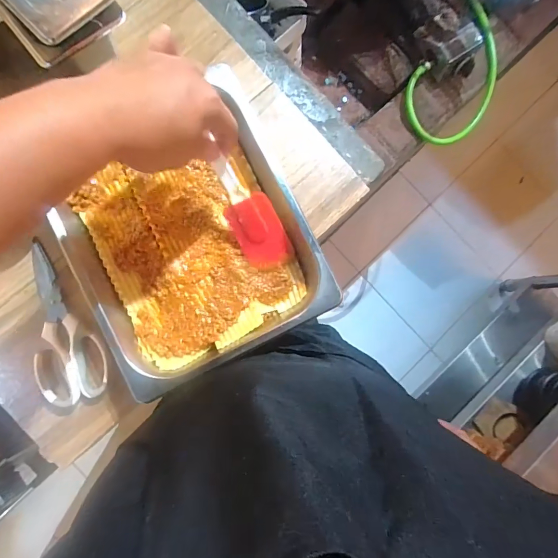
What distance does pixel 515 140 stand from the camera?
152.5 centimetres

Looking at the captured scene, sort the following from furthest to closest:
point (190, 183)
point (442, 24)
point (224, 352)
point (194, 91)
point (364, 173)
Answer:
1. point (442, 24)
2. point (364, 173)
3. point (190, 183)
4. point (224, 352)
5. point (194, 91)

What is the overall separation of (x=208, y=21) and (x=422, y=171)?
1.145 meters

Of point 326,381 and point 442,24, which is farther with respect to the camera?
point 442,24

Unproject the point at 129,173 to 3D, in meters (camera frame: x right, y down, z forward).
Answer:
(-0.188, -0.133, 0.475)

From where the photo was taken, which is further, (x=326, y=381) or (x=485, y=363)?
(x=485, y=363)

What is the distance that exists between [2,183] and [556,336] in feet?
3.966

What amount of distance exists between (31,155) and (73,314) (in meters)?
0.257

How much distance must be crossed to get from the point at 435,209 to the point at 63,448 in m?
1.425

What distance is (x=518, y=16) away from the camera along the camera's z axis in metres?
0.849

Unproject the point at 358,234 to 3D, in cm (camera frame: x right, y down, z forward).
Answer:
(30.1, -17.1, 143.4)

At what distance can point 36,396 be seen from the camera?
0.464m

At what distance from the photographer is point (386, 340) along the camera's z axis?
145.4 centimetres

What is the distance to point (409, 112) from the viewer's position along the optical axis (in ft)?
2.575

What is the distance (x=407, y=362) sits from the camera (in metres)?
1.432

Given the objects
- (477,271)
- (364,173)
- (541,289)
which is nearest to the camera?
(364,173)

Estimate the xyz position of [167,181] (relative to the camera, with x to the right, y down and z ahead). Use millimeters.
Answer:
(-141, -123, 478)

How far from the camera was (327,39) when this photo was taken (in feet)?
2.779

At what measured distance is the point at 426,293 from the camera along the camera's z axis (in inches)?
56.53

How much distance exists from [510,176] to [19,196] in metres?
1.777

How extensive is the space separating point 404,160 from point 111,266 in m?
1.281

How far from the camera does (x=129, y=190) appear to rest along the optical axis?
1.548ft

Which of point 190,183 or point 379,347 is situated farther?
point 379,347
